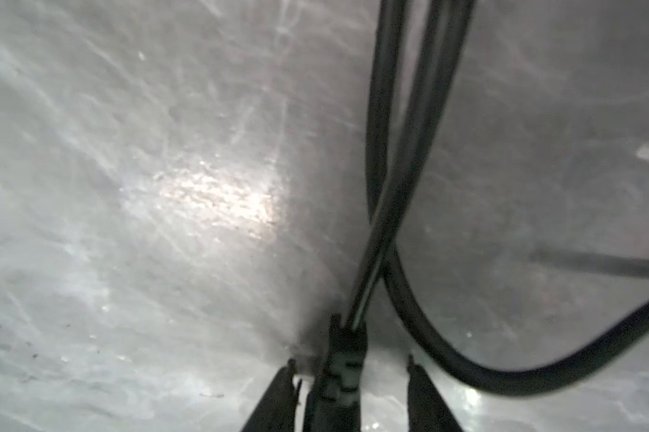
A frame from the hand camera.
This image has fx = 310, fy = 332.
Estimate the distance from the camera to the plug at (331, 416).
=> About 0.075 m from the camera.
